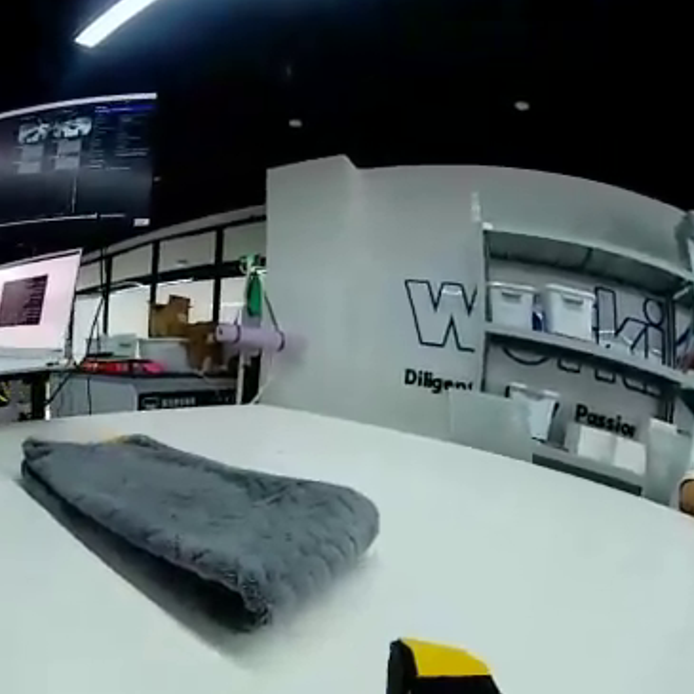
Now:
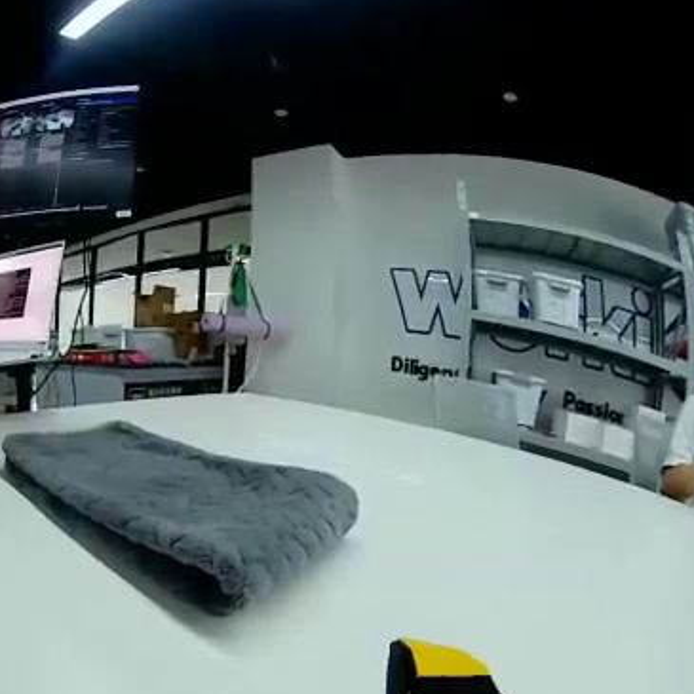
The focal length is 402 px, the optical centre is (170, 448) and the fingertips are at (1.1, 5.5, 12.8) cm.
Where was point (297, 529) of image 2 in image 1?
[320, 544]
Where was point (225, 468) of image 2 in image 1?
[244, 481]
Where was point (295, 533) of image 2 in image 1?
[319, 549]
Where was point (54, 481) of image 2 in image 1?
[72, 491]
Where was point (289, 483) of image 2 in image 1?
[311, 497]
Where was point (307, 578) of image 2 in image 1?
[330, 595]
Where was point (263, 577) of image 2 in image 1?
[287, 593]
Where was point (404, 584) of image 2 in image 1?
[425, 600]
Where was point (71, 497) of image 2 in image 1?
[89, 507]
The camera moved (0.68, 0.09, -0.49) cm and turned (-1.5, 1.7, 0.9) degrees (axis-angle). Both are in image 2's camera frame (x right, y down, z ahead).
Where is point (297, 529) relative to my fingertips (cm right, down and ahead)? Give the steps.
Same point in image 1: (320, 544)
Lens distortion: too large to triangulate
Depth ≈ 24.8 cm
Right of the camera ≈ 8.3 cm
Down from the camera ≈ 5.2 cm
From the fingertips = (right, down, depth) − fingertips = (8.3, 5.2, 24.8) − (1.1, 5.5, 12.8) = (7.2, -0.3, 12.0) cm
Between the fingers? no
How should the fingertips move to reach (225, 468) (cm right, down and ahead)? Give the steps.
Same point in image 1: (244, 481)
Lens distortion: small
Without the rotation = (244, 481) rotated by (1.5, -1.7, -0.9) degrees = (232, 469)
Disparity in x = 232 − 225 = 7 px, too small to triangulate
Depth ≈ 37.5 cm
Right of the camera = (x − centre x) × depth / focal length = (225 − 170) × 37.5 / 402 = 5.1 cm
Down from the camera = (y − centre y) × depth / focal length = (468 − 448) × 37.5 / 402 = 1.9 cm
From the fingertips = (right, down, depth) − fingertips = (5.1, 1.9, 37.5) − (1.1, 5.5, 12.8) = (4.0, -3.6, 24.7) cm
Between the fingers? no
